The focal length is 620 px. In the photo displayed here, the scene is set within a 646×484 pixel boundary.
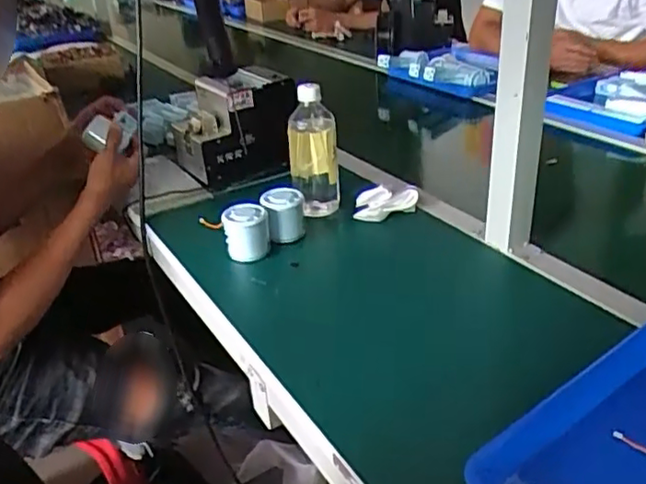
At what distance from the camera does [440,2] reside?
1.612 m

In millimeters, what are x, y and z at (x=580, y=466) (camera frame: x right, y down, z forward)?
(212, 186, 515)

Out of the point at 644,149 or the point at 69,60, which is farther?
the point at 69,60

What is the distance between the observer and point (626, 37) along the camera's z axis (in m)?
1.537

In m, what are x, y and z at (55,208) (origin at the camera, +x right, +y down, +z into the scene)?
(-0.504, -0.063, 1.178)

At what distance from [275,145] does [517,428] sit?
63.2 cm

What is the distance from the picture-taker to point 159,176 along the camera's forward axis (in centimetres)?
114.4

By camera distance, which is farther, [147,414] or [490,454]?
[147,414]

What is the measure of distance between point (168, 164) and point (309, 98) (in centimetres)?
38.2

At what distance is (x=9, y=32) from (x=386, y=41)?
977 mm

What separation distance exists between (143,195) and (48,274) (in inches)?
6.94

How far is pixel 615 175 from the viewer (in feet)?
3.597

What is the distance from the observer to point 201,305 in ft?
2.567

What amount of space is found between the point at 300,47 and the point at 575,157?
107.4 centimetres

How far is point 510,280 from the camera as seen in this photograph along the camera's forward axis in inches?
29.38

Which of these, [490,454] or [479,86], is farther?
[479,86]

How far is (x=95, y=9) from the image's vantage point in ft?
7.711

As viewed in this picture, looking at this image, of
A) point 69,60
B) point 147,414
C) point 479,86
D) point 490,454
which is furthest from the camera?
point 69,60

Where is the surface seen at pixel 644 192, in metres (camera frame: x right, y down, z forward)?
(0.579, -0.089, 1.124)

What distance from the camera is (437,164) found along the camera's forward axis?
1303 mm

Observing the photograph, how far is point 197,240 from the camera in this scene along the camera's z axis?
0.827 metres

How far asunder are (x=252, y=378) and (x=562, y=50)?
3.690 ft

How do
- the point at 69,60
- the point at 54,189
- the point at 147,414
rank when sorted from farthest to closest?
the point at 69,60 → the point at 54,189 → the point at 147,414
